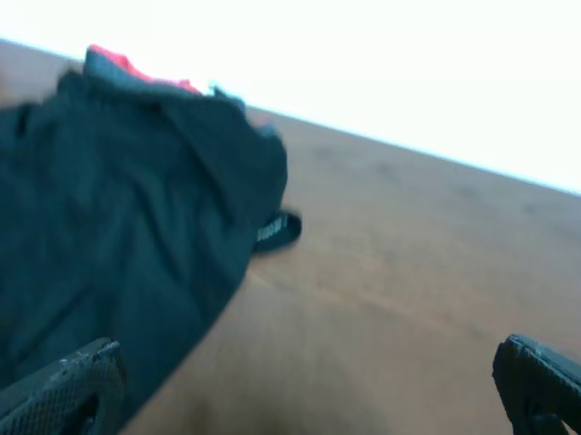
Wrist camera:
the black garment near x=99, y=199 left or right of hand	left
the black garment near x=99, y=199 forward distance from tips along the gripper's axis	19.3 centimetres
